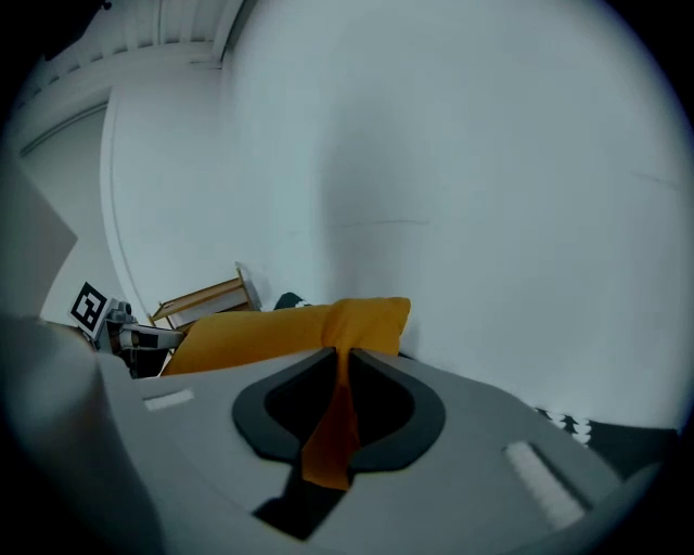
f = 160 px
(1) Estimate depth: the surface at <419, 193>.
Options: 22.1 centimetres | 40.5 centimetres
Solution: 22.1 centimetres
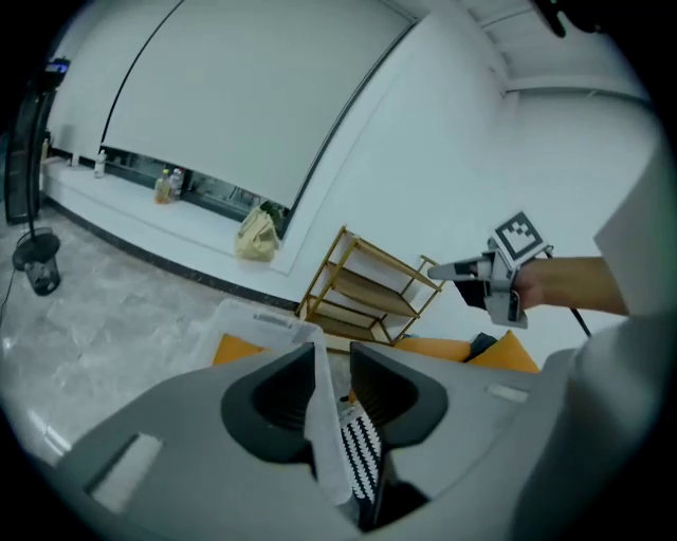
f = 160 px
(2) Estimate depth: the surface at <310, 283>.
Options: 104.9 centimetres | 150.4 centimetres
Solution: 104.9 centimetres
